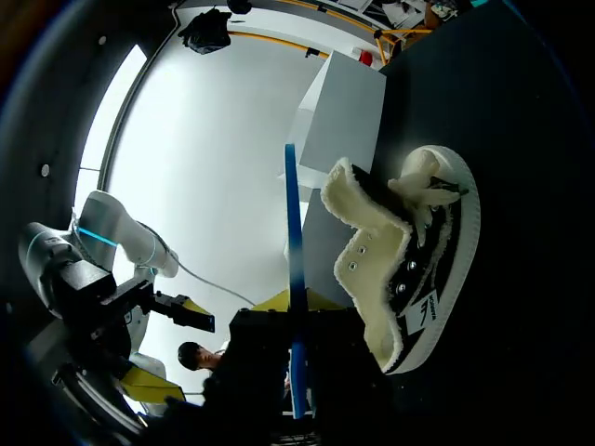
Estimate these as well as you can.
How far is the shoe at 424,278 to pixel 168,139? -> approximately 181.0 cm
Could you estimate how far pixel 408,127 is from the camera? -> approximately 26.2 cm
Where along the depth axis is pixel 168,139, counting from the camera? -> approximately 127.5 cm
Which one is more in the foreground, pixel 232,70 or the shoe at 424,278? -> the shoe at 424,278
